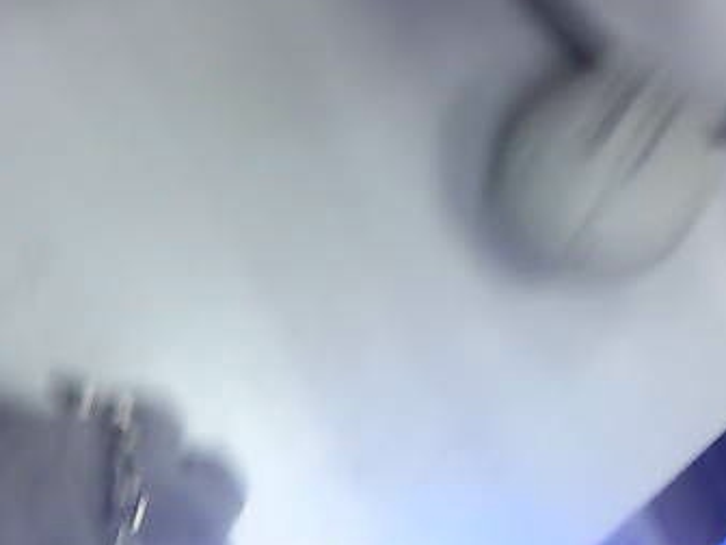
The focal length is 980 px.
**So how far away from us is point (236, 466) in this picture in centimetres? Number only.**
24.7

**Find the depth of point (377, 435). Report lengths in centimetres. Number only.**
26.9

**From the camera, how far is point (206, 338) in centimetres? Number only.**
24.9

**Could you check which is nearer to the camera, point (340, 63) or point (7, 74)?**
point (7, 74)

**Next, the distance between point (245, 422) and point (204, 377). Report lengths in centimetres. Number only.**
1.6

